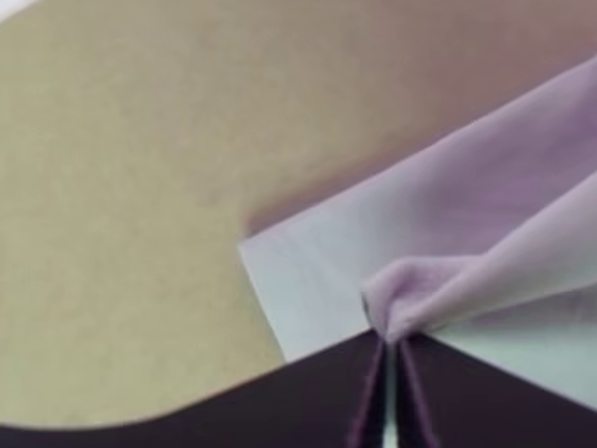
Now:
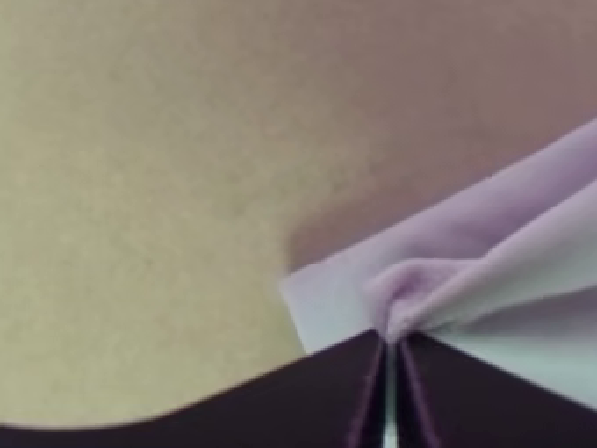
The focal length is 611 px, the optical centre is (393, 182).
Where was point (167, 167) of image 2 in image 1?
[164, 173]
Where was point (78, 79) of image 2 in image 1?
[98, 113]
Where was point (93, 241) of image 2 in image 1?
[112, 228]
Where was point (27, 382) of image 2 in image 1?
[60, 333]
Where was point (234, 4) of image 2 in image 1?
[210, 53]
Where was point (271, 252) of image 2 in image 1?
[237, 230]
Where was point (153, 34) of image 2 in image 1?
[152, 78]
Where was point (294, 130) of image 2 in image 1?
[254, 143]
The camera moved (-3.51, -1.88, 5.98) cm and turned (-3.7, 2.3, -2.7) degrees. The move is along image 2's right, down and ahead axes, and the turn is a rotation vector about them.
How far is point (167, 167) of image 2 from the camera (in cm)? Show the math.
Same point in image 1: (164, 173)
Lens distortion: too large to triangulate
Depth ≈ 16.9 cm
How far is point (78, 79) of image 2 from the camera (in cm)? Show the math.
Same point in image 1: (98, 113)
Lens distortion: too large to triangulate
Depth ≈ 17.1 cm
